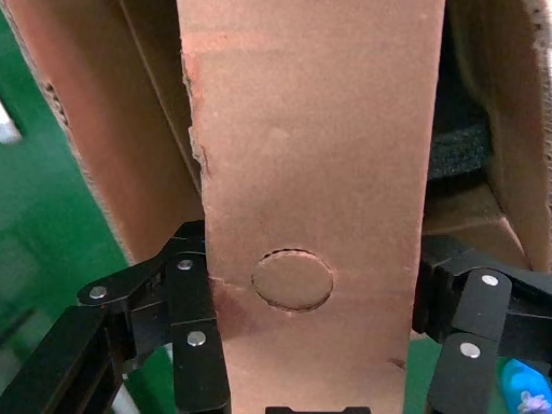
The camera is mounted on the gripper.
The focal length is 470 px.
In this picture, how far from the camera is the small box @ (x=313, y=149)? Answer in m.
About 0.109 m.

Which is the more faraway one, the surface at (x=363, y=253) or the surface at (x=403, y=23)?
The surface at (x=363, y=253).

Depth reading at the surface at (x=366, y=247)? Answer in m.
About 0.118 m.

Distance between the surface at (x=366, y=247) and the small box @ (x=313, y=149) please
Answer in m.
About 0.029 m.

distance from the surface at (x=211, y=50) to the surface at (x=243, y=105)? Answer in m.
About 0.014 m.

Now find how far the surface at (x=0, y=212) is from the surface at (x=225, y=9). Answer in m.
About 1.442 m.

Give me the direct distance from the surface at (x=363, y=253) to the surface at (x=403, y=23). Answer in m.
About 0.054 m.

